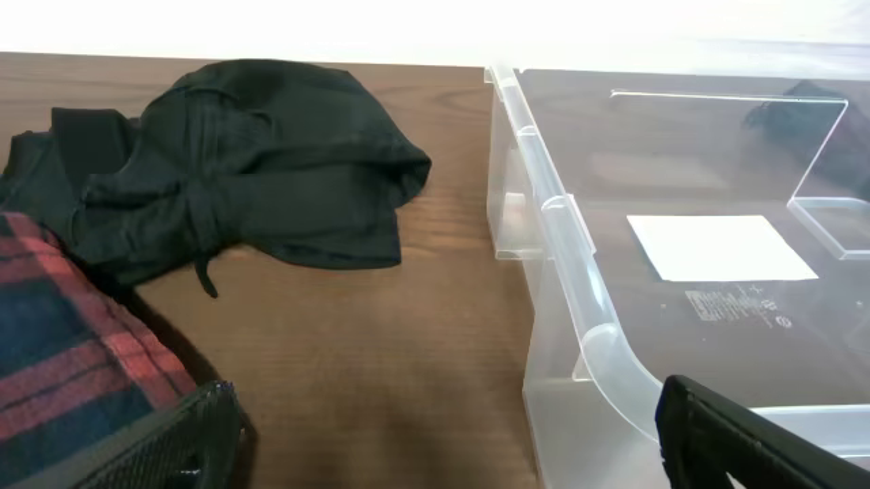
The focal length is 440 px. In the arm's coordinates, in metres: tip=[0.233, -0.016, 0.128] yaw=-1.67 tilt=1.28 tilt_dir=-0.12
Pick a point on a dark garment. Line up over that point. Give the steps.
Dark garment: at (267, 160)
Going straight down, the gripper lands: below the image
Error right in the image: about -0.112 m
Error up in the image: about 0.217 m
Image right, in the arm's axes = (cos(yaw), sin(yaw)) = (cos(-1.67), sin(-1.67)) = (-0.099, -0.995)
Image up, in the arm's axes = (-sin(yaw), cos(yaw)) = (0.995, -0.099)
Move = error right * image right + error up * image up = -0.112 * (-0.099, -0.995) + 0.217 * (0.995, -0.099) = (0.227, 0.090) m
Goal = tip + move = (0.233, -0.016) + (0.227, 0.090) = (0.460, 0.074) m
Distance to move = sqrt(0.227^2 + 0.090^2) = 0.244 m
Already lined up (within 0.02 m)? 0.244 >= 0.02, so no
